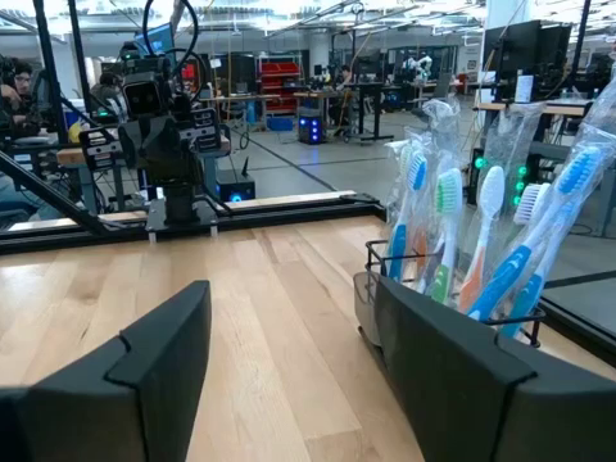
Input: how far left right up down to get on the blue toothbrush at pixel 576,175
Output: right 172 mm and up 0 mm
Input: How far is the blue toothbrush at pixel 576,175 in front of your fingers, counting only the gripper's forward direction?
Output: ~139 mm
